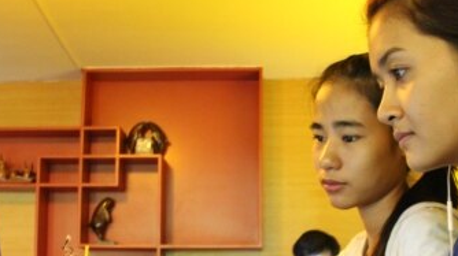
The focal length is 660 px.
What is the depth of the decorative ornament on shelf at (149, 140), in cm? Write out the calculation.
Endpoints: (122, 141), (169, 141)
Actual size ~ 27.5 cm
Size in the image = 169 - 122 = 47 px
Depth = focal length * actual size / size in the image = 660 * 27.5 / 47 = 386.2 cm
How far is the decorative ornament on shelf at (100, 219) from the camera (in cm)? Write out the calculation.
Endpoints: (106, 196), (101, 242)
Actual size ~ 26.7 cm
Size in the image = sqrt((106 - 101)**2 + (242 - 196)**2) = 46 px
Depth = focal length * actual size / size in the image = 660 * 26.7 / 46 = 383.1 cm
